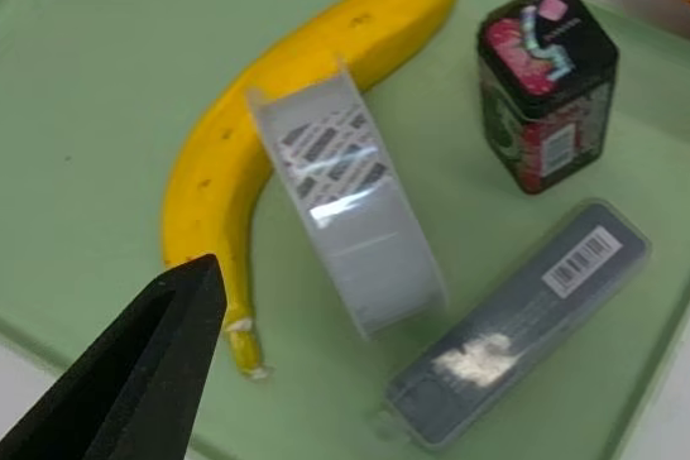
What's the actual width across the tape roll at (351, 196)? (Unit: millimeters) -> 34
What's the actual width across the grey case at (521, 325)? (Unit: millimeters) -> 35
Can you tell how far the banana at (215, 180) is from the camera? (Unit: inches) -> 13.5
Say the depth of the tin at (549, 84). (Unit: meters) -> 0.294
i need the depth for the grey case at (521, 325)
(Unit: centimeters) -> 33.8
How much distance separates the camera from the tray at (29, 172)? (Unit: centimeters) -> 38.9
